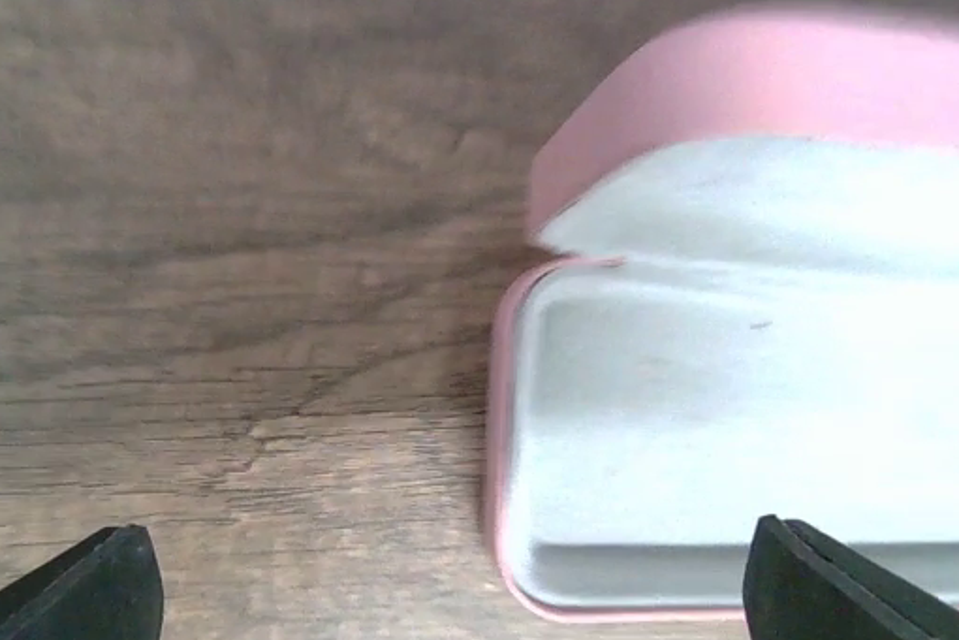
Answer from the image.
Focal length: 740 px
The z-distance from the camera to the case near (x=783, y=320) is 16.3 cm.
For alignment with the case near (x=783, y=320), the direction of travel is right.
